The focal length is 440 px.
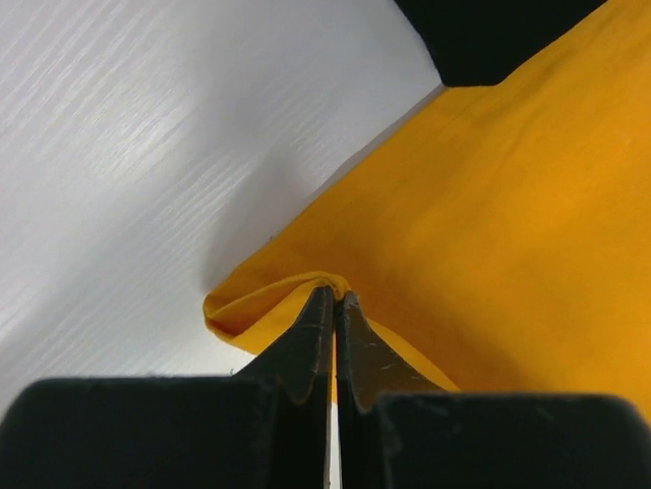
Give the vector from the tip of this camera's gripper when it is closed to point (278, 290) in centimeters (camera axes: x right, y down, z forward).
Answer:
(-2.4, 0.1, 4.8)

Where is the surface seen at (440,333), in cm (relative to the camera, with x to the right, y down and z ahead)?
(6.5, 5.0, 24.6)

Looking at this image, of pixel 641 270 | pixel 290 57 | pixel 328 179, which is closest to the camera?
pixel 290 57

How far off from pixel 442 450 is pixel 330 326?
8.0cm

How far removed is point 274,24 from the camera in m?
0.165

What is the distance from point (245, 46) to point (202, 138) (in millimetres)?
40

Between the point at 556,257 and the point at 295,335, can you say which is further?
the point at 556,257

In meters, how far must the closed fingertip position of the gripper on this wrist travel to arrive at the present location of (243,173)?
0.074

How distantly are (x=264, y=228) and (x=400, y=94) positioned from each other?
0.273ft

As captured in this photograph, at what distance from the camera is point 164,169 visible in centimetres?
18.3

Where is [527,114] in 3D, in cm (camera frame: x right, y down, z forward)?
(9.1, -5.9, 19.6)

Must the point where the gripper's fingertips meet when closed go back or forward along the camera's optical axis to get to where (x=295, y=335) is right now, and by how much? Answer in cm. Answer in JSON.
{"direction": "back", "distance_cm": 4.8}

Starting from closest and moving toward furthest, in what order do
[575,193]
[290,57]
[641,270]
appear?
[290,57] → [575,193] → [641,270]

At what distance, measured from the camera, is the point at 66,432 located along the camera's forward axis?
32 mm

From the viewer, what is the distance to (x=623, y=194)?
0.222m

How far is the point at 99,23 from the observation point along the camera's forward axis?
0.157 meters

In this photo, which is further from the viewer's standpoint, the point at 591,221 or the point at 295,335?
the point at 591,221

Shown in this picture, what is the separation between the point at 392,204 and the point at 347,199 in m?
0.022

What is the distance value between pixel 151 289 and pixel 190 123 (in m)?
0.081

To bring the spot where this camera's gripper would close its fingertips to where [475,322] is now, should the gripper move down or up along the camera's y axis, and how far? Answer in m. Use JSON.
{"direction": "down", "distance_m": 0.025}

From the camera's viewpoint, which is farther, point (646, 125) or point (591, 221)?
point (591, 221)

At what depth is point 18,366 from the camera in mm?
214

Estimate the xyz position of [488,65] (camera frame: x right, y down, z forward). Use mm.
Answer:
(62, -68, 166)

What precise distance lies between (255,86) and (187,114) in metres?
0.029

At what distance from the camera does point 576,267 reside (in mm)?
240

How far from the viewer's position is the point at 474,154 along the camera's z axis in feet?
0.658

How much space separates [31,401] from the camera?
0.034m
